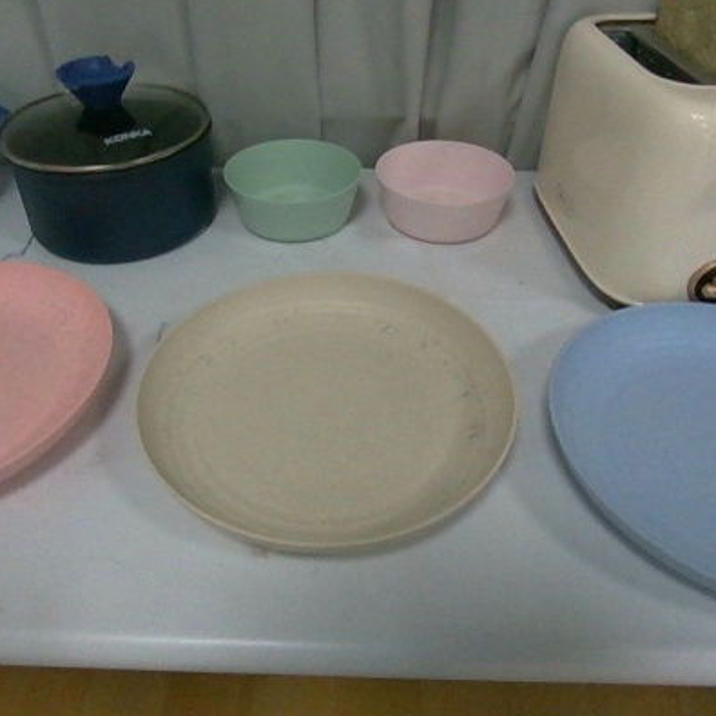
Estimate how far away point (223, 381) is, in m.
0.461
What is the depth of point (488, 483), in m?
0.376
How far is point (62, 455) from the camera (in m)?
0.400
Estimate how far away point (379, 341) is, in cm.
49.1
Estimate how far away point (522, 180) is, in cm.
65.2
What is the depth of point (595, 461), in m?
0.400
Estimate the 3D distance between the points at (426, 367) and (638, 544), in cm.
16.7
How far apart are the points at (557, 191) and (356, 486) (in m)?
0.327
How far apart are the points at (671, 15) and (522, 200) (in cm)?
18.8
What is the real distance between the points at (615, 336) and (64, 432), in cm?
35.5
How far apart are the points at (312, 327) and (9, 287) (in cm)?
22.5
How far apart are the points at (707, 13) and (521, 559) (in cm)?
39.6
